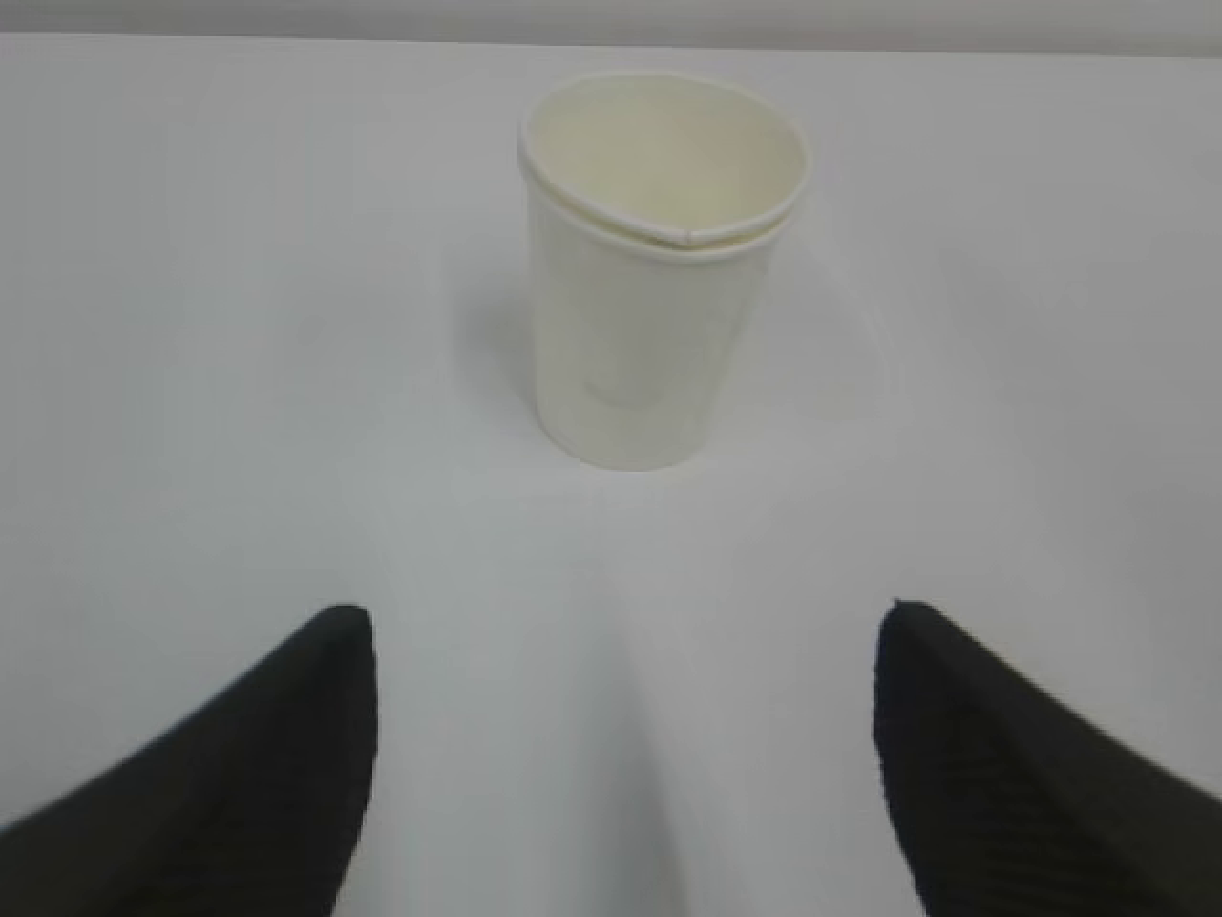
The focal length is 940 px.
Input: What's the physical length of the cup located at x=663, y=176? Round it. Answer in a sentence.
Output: I make the cup located at x=663, y=176 about 10 centimetres.
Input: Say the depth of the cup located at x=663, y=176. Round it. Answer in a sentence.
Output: I'd estimate 26 centimetres.
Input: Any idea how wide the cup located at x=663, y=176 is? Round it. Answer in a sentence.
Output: It's about 6 centimetres across.
